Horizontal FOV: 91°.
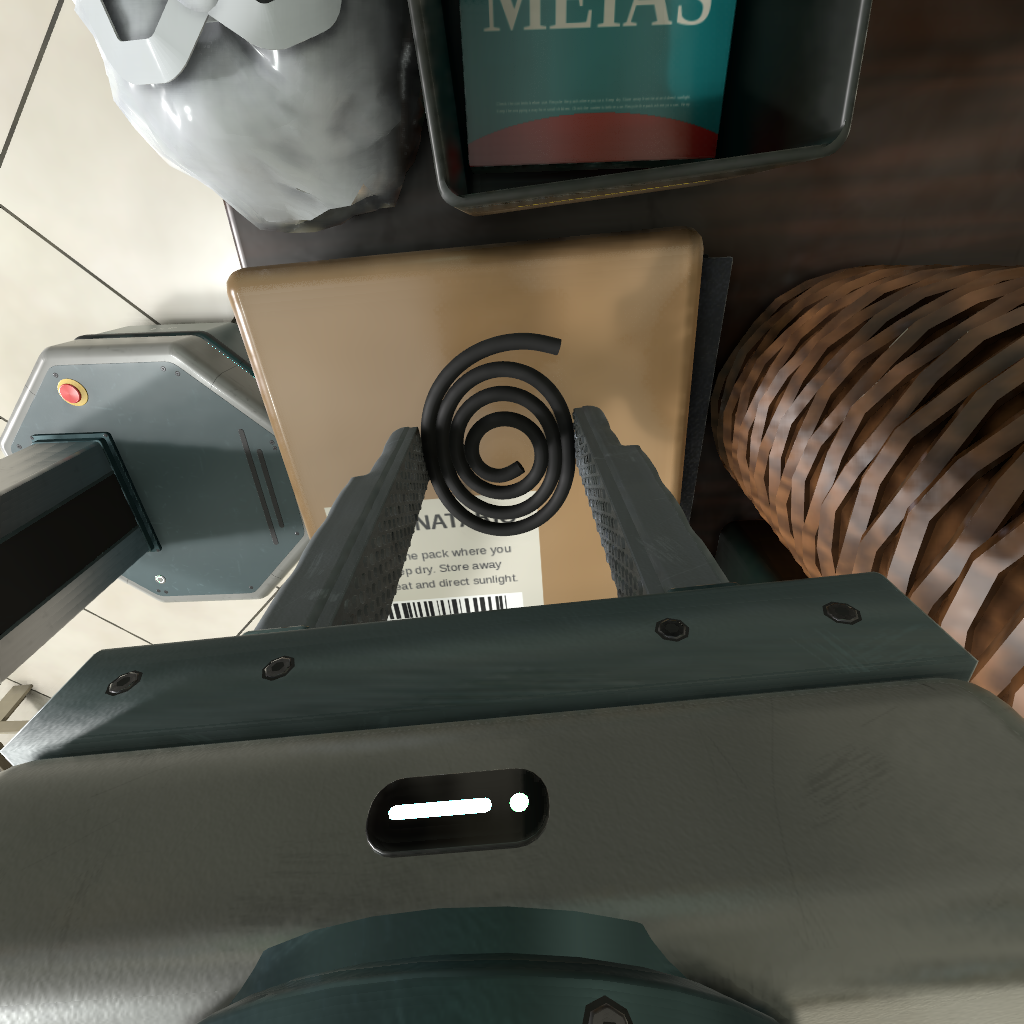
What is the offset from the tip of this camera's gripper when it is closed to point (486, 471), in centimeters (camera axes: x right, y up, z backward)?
(-0.5, -1.1, 0.0)

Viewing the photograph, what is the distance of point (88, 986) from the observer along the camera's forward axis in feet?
0.144

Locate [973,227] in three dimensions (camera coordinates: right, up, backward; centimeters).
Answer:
(28.1, 17.3, -30.3)

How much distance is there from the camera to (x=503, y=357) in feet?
0.895

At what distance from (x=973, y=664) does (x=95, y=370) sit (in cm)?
112.7

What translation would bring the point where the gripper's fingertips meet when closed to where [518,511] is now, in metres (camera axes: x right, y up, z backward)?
(0.008, -0.028, -0.009)

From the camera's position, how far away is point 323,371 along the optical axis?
27.5 cm

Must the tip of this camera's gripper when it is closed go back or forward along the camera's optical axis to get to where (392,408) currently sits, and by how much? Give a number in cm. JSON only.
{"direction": "forward", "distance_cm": 8.0}

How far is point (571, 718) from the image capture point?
61 mm

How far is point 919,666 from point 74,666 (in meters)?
2.090

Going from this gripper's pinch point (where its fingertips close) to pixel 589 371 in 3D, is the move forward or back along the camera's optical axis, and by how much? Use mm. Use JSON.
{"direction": "forward", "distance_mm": 71}

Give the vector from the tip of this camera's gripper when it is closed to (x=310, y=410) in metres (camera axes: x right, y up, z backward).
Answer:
(-0.110, 0.030, -0.080)

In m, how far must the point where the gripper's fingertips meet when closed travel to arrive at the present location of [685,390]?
0.137

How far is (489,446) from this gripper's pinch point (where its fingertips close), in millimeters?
93

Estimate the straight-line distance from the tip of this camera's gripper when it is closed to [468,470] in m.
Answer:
0.017

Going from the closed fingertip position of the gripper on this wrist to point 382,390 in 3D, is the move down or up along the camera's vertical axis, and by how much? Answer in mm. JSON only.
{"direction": "up", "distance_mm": 41}

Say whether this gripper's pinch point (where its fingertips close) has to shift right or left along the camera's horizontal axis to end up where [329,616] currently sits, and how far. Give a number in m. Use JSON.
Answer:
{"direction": "left", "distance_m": 0.032}

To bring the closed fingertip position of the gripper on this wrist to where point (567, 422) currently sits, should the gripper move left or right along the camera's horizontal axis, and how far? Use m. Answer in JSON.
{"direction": "right", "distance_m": 0.027}

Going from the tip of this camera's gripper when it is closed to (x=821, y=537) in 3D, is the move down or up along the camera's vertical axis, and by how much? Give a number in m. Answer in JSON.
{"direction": "down", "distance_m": 0.039}

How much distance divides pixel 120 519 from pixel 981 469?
3.842ft
